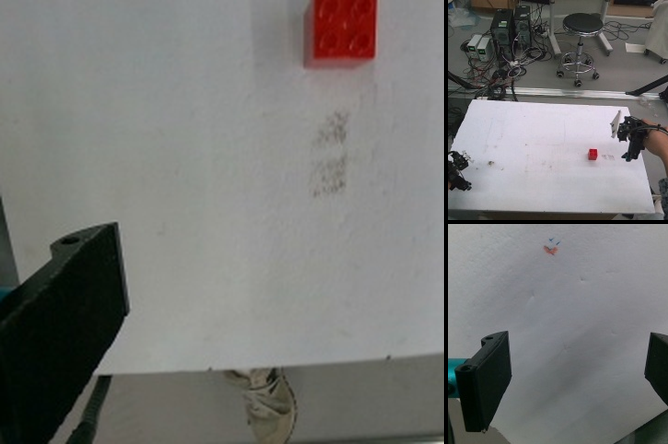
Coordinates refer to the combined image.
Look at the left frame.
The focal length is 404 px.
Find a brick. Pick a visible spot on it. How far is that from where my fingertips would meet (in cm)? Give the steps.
Where the fingertips would meet: pixel (301, 244), depth ≈ 11.2 cm
Brick: pixel (341, 30), depth ≈ 20.2 cm
Ahead = object depth − fingertip depth = 20.2 − 11.2 = 9.0 cm
Right of the fingertips ≈ 2.7 cm
Down from the fingertips ≈ -10.3 cm
Total distance = √(ahead² + right² + down²) = √(9.0² + 2.7² + (-10.3)²) = 13.9 cm
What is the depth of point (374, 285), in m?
0.28
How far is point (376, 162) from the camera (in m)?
0.26
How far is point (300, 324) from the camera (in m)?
0.28
